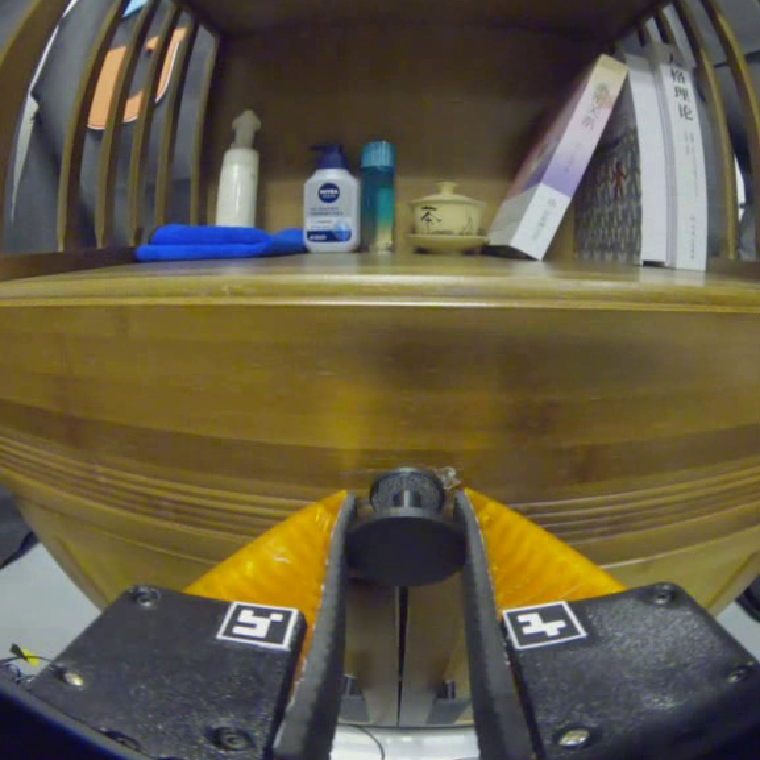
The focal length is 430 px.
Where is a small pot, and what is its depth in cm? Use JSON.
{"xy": [444, 212], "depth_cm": 39.9}
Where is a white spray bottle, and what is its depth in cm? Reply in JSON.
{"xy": [239, 173], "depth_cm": 41.4}
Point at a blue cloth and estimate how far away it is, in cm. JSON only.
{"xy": [198, 241], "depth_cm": 34.1}
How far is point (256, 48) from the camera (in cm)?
41.1
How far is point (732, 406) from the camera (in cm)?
14.0
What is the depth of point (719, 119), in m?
0.246
